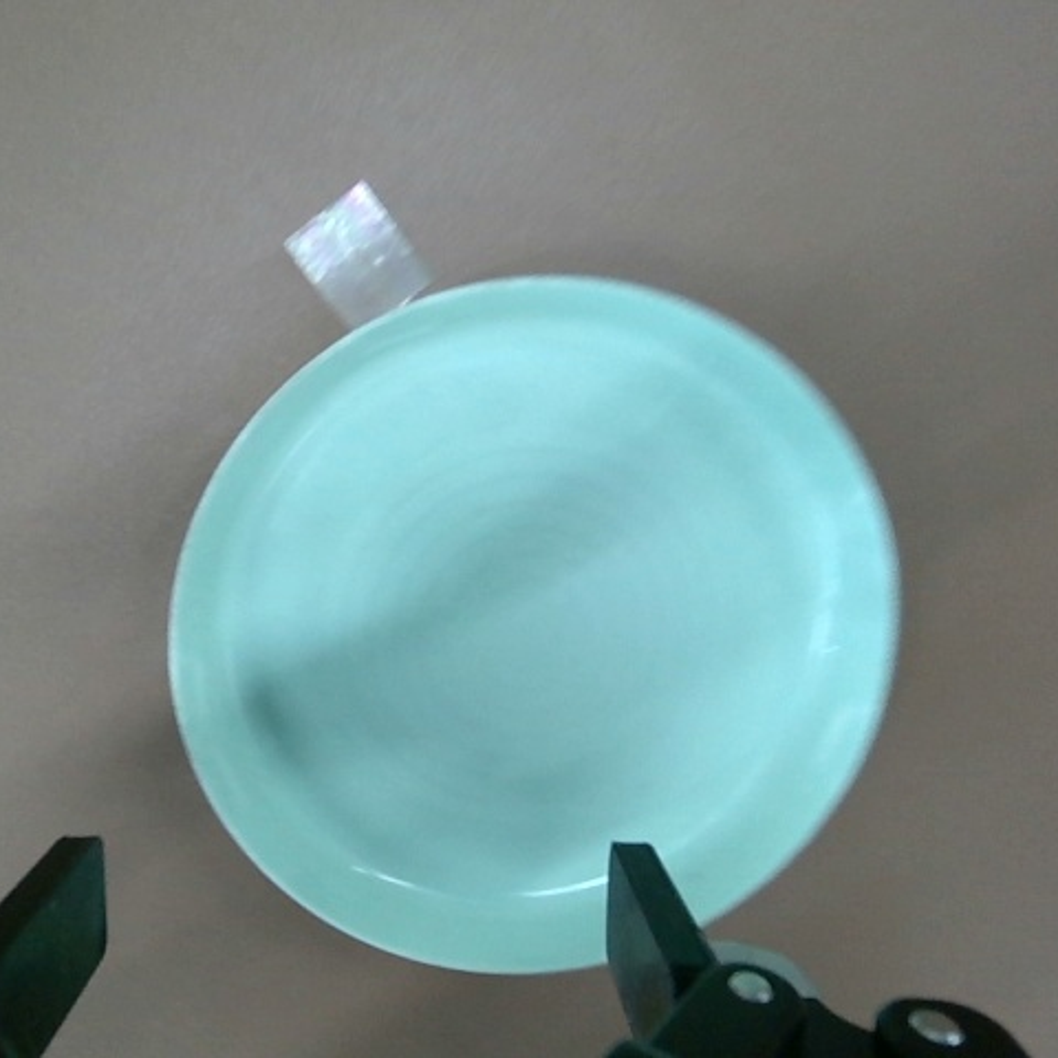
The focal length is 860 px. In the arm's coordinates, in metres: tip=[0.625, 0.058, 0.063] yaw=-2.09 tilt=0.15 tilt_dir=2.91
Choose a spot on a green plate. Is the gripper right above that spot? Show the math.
Green plate: pixel (534, 583)
Where the gripper would land: (363, 706)
Offset right in the picture ≈ 0.047 m
Offset up in the picture ≈ 0.034 m
Picture right, in the arm's axes = (cos(yaw), sin(yaw)) = (cos(-2.09), sin(-2.09)) = (-0.496, -0.868)
Picture up, in the arm's axes = (-sin(yaw), cos(yaw)) = (0.868, -0.496)
Move = offset right × picture right + offset up × picture up = 0.047 × (-0.496, -0.868) + 0.034 × (0.868, -0.496) = (0.006, -0.058) m
Target = tip + move = (0.625, 0.058) + (0.006, -0.058) = (0.631, 0.000) m
Length of the move = √(0.006² + (-0.058)²) = 0.058 m
Lined up (within 0.02 m)? 0.058 ≥ 0.02, so no
